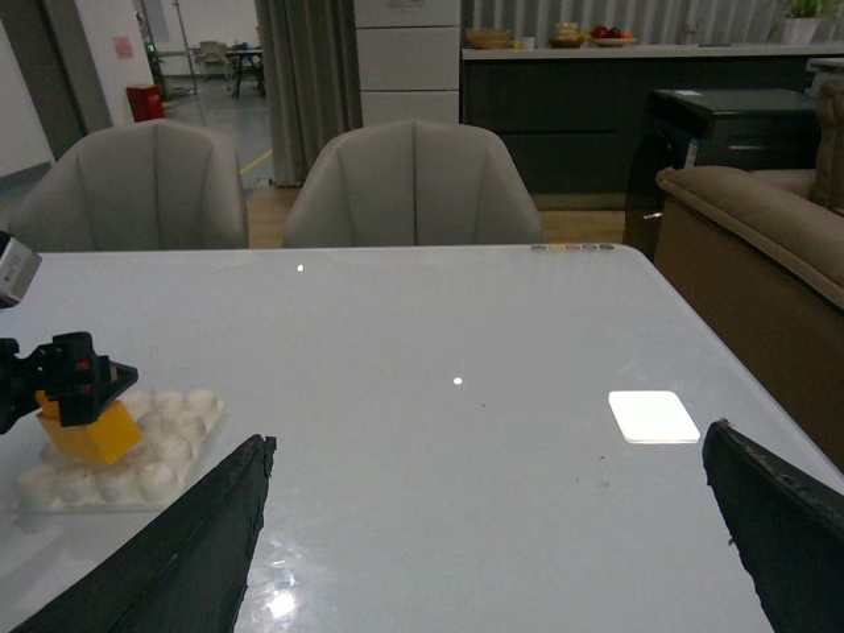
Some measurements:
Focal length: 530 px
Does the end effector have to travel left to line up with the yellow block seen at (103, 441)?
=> yes
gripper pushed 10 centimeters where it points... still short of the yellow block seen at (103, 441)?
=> yes
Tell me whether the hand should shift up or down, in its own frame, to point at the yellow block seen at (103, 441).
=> down
